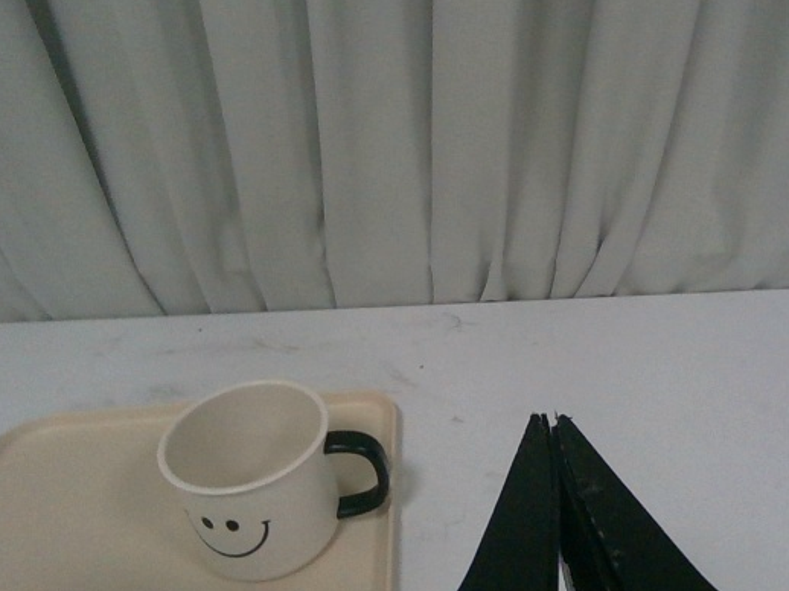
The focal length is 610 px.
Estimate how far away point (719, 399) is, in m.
0.50
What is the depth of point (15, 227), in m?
0.53
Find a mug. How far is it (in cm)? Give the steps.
Location: (242, 454)
Endpoints: (237, 386), (317, 554)
Span in the image = √((317 − 237)² + (554 − 386)²) = 186 px
Real span ≈ 11.4 cm
Distance = focal length × real span / span in the image = 610 × 11.4 / 186 = 37.4 cm
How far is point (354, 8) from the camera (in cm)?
44.3
